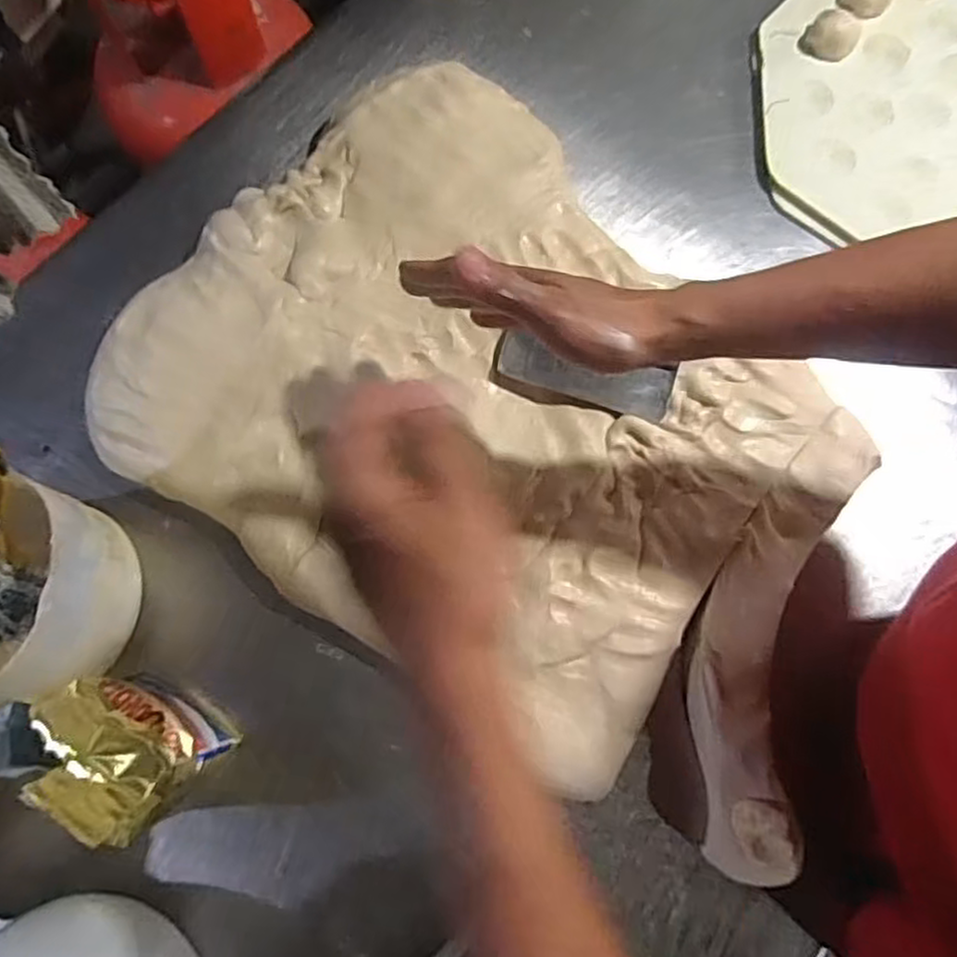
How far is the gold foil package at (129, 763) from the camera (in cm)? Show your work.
Edge pixels: (52, 821), (182, 697)
True span ≈ 12.0 cm
Apparent span = √((182 - 52)² + (821 - 697)²) = 180 px
Focal length ≈ 720 px
Distance = focal length · true span / apparent span = 720 · 12.0 / 180 = 48.0 cm
